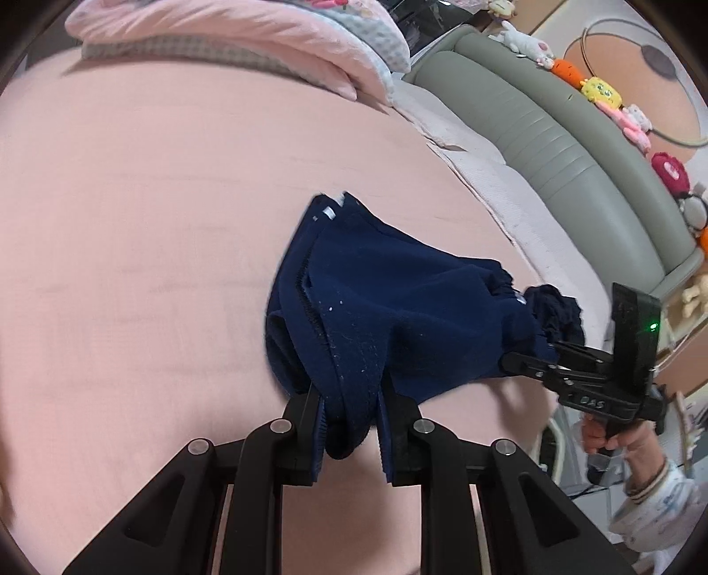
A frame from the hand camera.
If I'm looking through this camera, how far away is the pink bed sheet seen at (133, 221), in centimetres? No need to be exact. 16
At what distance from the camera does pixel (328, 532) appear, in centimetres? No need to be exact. 12
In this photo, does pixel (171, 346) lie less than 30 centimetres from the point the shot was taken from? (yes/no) yes
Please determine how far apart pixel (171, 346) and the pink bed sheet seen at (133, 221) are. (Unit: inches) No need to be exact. 4
